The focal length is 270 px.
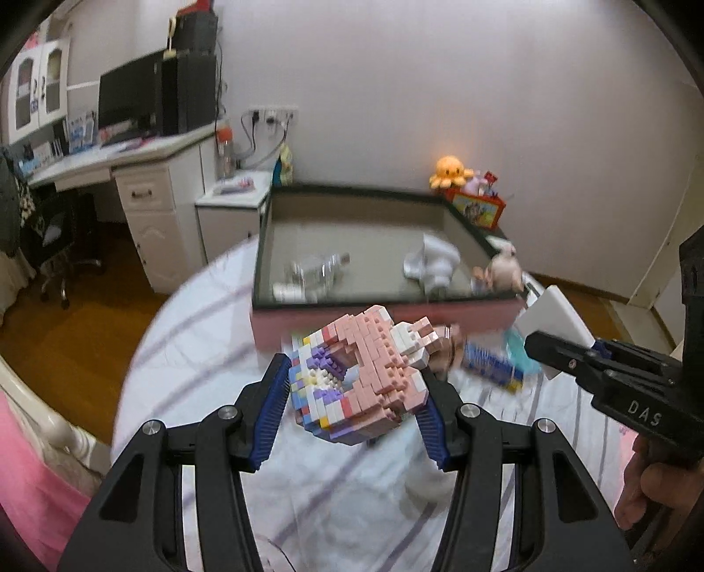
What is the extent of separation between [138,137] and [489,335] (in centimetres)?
152.5

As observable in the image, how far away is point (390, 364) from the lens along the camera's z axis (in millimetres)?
90

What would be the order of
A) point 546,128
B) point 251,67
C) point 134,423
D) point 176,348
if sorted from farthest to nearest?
point 546,128 → point 251,67 → point 176,348 → point 134,423

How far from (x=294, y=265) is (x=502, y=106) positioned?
140.9cm

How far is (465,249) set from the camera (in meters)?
0.36

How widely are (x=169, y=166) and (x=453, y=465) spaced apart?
1.08m

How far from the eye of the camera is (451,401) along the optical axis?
81mm

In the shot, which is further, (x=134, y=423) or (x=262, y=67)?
(x=262, y=67)

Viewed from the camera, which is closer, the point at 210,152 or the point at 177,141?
the point at 177,141

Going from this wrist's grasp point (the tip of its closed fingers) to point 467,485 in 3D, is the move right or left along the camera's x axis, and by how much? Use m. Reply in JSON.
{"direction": "right", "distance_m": 0.029}

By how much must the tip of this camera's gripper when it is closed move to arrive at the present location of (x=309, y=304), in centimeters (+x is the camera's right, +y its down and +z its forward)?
(-2.7, -2.3, 7.1)

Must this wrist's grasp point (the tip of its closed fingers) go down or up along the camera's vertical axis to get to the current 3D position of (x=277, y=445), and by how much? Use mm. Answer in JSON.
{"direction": "down", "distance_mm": 76}

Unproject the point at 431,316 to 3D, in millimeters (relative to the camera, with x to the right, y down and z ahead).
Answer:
(76, 23, 231)

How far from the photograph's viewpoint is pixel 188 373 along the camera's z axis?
193mm

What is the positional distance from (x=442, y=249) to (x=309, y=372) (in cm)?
23.2

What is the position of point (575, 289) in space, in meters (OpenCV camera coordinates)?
(1.948, 0.001, 1.687)

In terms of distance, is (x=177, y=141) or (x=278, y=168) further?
(x=278, y=168)

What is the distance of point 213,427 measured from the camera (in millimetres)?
65

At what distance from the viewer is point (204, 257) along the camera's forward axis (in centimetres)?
118.4

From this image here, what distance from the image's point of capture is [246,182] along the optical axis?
3.617 feet

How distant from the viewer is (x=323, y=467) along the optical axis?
0.520 feet

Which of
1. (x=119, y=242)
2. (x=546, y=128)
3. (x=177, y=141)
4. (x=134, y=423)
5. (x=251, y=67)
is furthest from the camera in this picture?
(x=119, y=242)

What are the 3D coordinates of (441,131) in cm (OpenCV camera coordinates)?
(47.3, -77.4, 110.9)

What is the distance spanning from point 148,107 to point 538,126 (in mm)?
2026

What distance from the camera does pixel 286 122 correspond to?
110.5 centimetres

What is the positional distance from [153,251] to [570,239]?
8.236 ft

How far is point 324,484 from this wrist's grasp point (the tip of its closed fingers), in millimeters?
100
